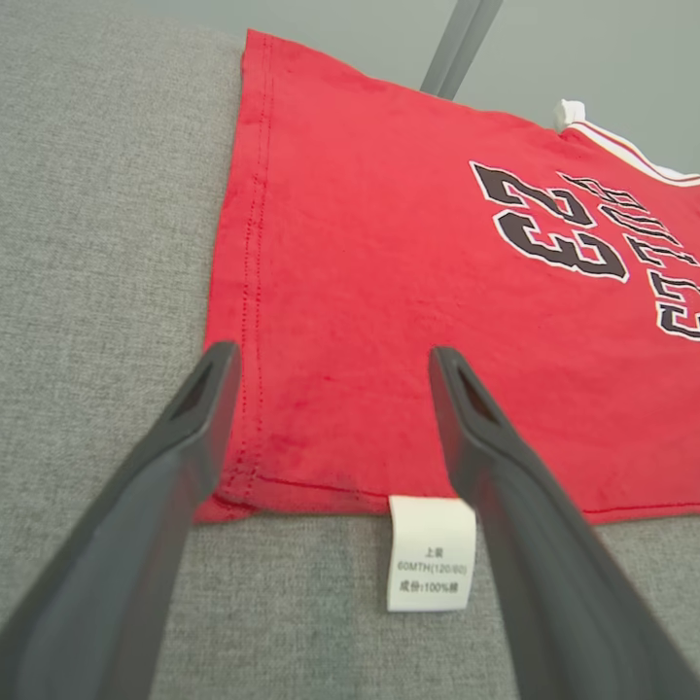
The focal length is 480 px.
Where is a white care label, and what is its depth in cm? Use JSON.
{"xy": [434, 521], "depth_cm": 13.3}
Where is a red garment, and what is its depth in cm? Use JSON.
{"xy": [434, 225], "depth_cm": 22.9}
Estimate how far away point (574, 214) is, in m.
0.286
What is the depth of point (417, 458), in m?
0.148
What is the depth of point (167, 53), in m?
0.275
